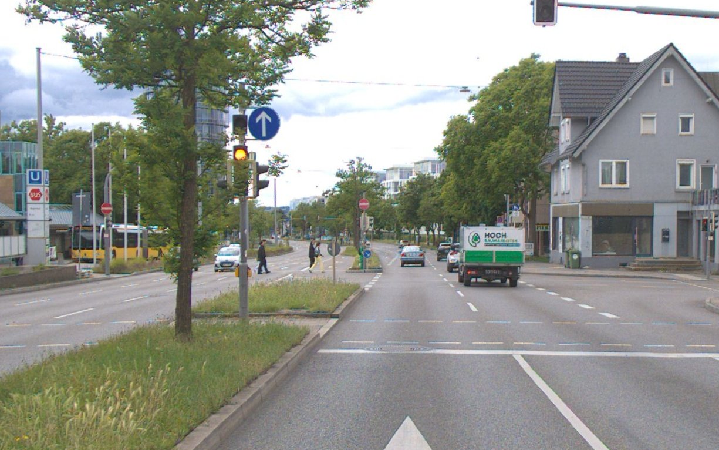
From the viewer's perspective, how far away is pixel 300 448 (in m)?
7.43

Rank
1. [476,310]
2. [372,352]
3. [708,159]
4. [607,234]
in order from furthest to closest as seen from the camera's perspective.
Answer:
[607,234]
[708,159]
[476,310]
[372,352]

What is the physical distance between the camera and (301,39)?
12287mm

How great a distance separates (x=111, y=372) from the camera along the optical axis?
8531 mm

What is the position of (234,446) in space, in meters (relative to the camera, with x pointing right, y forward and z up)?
(-0.98, 7.50, -1.66)

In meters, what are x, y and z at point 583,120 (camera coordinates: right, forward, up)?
(13.33, 55.99, 5.93)

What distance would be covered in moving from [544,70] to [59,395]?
219 ft

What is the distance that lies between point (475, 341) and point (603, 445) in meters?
8.13

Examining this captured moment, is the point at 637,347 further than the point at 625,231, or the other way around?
the point at 625,231

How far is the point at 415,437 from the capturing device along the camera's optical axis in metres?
7.84

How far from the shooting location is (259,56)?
14172mm

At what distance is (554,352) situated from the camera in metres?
13.9

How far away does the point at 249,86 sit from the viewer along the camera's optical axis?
12846 mm

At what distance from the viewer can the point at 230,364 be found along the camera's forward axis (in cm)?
983

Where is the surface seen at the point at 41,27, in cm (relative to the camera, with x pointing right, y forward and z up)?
(-365, 1131, 216)

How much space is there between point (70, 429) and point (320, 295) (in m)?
14.0

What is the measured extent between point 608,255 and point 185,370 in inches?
1811

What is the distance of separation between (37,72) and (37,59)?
647 millimetres

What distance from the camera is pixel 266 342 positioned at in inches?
498

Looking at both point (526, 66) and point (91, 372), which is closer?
point (91, 372)

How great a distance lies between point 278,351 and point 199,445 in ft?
16.7

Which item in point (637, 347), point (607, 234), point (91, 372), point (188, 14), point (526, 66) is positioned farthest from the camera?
point (526, 66)

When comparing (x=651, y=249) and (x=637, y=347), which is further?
(x=651, y=249)
